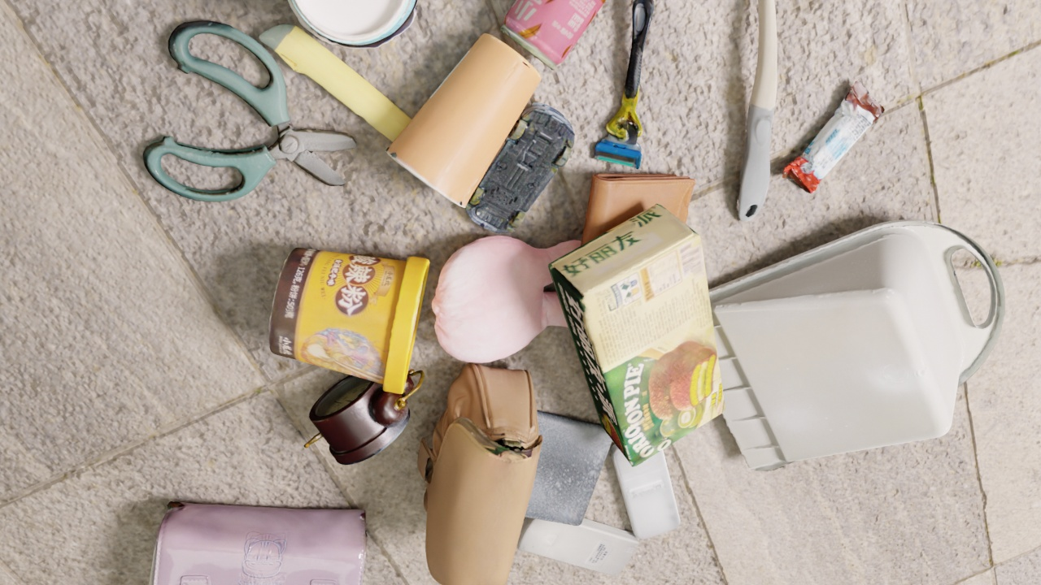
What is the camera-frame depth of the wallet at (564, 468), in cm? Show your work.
Edges: (576, 419), (559, 522)
Actual size parallel to the image plane ≈ 11.0 cm
Size in the image = √((576 - 559)² + (522 - 419)²) = 104 px
Focal length ≈ 750 px
Depth = focal length × actual size / size in the image = 750 × 11.0 / 104 = 79.3 cm
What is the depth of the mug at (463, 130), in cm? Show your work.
Edges: (516, 50), (423, 182)
Actual size parallel to the image plane ≈ 13.0 cm
Size in the image = √((516 - 423)² + (182 - 50)²) = 161 px
Depth = focal length × actual size / size in the image = 750 × 13.0 / 161 = 60.6 cm
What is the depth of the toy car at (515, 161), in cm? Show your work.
Edges: (560, 113), (484, 229)
Actual size parallel to the image plane ≈ 12.0 cm
Size in the image = √((560 - 484)² + (229 - 113)²) = 139 px
Depth = focal length × actual size / size in the image = 750 × 12.0 / 139 = 64.7 cm
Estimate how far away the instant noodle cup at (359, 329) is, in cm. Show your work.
Edges: (273, 299), (417, 327)
Actual size parallel to the image plane ≈ 12.5 cm
Size in the image = √((417 - 273)² + (327 - 299)²) = 147 px
Depth = focal length × actual size / size in the image = 750 × 12.5 / 147 = 63.8 cm
